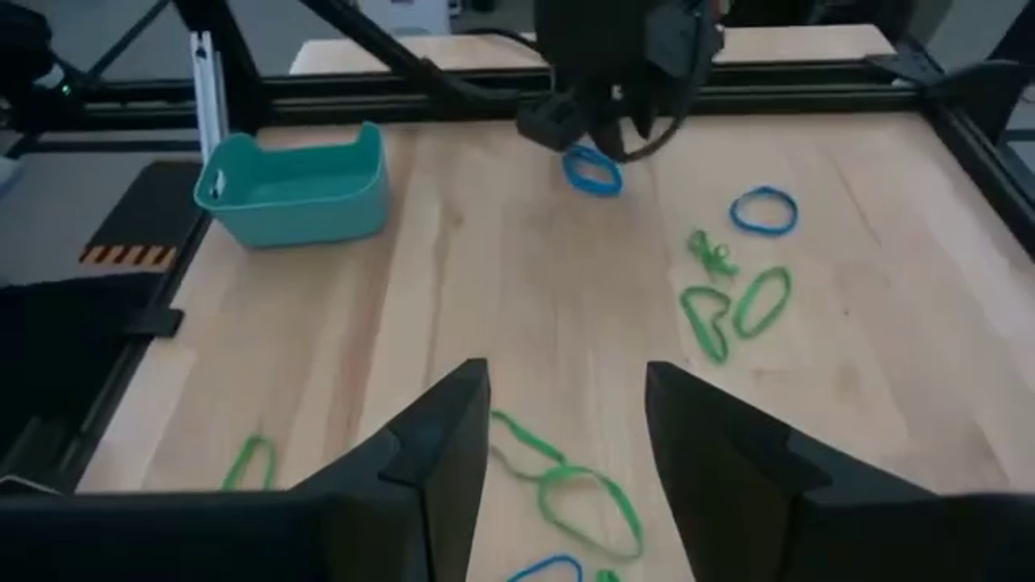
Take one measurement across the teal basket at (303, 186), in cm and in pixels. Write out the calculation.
Real size ≈ 15.8 cm
Edges: (194, 196), (386, 179)
Apparent size = √((386 − 194)² + (196 − 179)²) = 193 px
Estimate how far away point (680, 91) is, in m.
0.36
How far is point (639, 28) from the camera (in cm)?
31.0
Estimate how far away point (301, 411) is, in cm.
37.3
